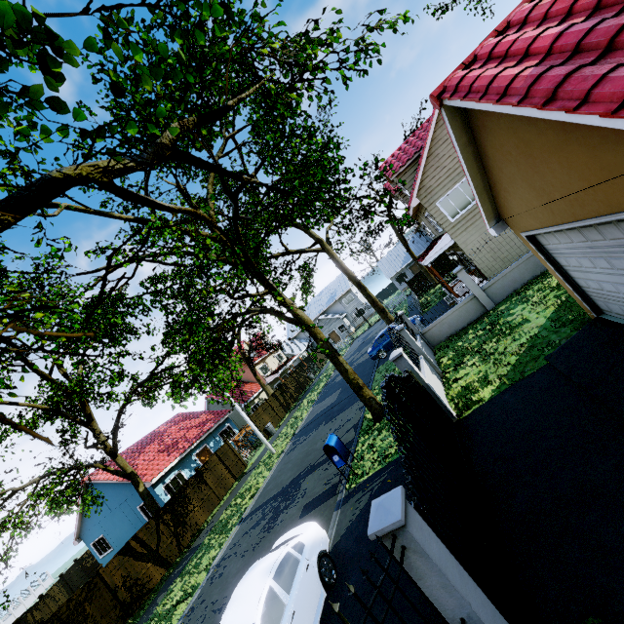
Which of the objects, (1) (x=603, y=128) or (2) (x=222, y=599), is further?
(2) (x=222, y=599)

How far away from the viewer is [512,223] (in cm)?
742

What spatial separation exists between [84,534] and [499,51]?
36078 millimetres

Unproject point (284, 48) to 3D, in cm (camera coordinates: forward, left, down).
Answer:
(495, 44, -418)

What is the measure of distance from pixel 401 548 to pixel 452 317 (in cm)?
1297

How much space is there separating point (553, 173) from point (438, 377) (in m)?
8.21

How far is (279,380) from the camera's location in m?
40.8

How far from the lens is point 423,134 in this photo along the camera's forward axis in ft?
56.9

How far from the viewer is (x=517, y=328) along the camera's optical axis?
1059 cm

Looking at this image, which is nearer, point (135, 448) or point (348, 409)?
point (348, 409)

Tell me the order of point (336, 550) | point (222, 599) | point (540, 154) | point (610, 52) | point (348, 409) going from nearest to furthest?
point (610, 52), point (540, 154), point (336, 550), point (222, 599), point (348, 409)

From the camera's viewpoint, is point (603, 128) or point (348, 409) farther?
point (348, 409)

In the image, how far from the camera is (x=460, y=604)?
311cm

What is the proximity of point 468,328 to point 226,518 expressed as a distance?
15.2 meters

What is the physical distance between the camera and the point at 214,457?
2144 cm

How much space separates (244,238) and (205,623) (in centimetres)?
1454

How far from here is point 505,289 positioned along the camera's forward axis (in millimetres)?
13828

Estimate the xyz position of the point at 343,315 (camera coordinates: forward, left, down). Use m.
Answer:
(52.28, -5.31, 0.57)

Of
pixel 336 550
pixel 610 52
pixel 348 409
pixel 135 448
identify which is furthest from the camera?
pixel 135 448

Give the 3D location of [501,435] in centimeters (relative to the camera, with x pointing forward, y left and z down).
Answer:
(683, -415, 270)

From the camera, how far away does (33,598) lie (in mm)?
54594

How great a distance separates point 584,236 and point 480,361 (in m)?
6.05

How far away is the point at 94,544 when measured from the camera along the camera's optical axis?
24688 millimetres
